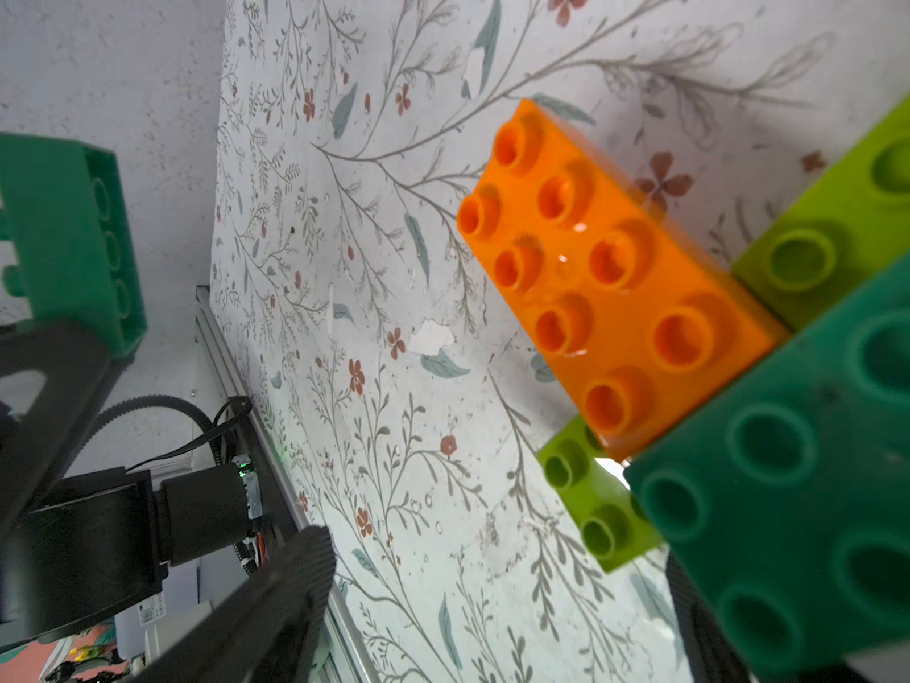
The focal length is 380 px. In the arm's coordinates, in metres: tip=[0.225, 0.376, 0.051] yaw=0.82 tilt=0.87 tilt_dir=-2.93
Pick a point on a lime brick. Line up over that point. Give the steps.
Lime brick: at (597, 502)
Where the gripper would land: (578, 508)
Offset right in the image: about 0.017 m
Offset up in the image: about 0.012 m
Image right, in the arm's axes = (cos(yaw), sin(yaw)) = (cos(0.82), sin(0.82)) = (0.682, 0.731)
Image up, in the arm's axes = (-sin(yaw), cos(yaw)) = (-0.731, 0.682)
Move = offset right * image right + offset up * image up = 0.017 * (0.682, 0.731) + 0.012 * (-0.731, 0.682) = (0.003, 0.021) m
Target = tip + move = (0.225, 0.376) + (0.003, 0.021) = (0.228, 0.397) m
Length of the move = sqrt(0.003^2 + 0.021^2) = 0.021 m
Lined up to begin with (within 0.02 m)? 0.021 >= 0.02, so no
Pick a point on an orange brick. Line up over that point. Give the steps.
Orange brick: at (603, 278)
Where the gripper would land: (578, 508)
Offset right in the image: about 0.030 m
Offset up in the image: about 0.061 m
Image right, in the arm's axes = (cos(yaw), sin(yaw)) = (cos(0.82), sin(0.82)) = (0.682, 0.731)
Image up, in the arm's axes = (-sin(yaw), cos(yaw)) = (-0.731, 0.682)
Move = offset right * image right + offset up * image up = 0.030 * (0.682, 0.731) + 0.061 * (-0.731, 0.682) = (-0.024, 0.064) m
Target = tip + move = (0.225, 0.376) + (-0.024, 0.064) = (0.201, 0.440) m
Length of the move = sqrt((-0.024)^2 + 0.064^2) = 0.068 m
Lined up to begin with (within 0.02 m)? 0.068 >= 0.02, so no
